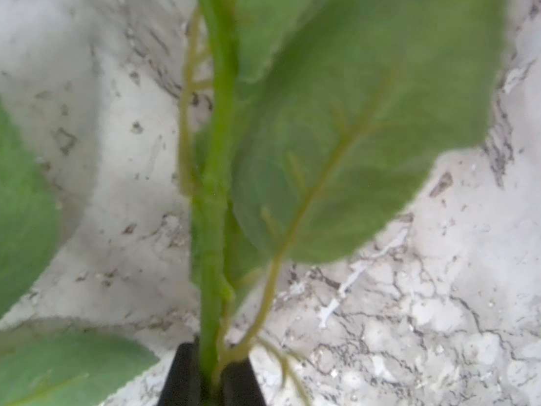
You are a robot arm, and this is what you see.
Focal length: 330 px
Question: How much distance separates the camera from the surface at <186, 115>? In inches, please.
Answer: 3.0 in

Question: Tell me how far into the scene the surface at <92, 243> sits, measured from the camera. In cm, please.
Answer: 7.6 cm

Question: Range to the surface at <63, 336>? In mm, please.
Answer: 79 mm

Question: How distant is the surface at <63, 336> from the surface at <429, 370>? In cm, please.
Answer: 15.4 cm

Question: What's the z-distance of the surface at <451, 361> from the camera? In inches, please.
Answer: 6.8 in

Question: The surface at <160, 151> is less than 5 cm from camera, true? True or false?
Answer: false

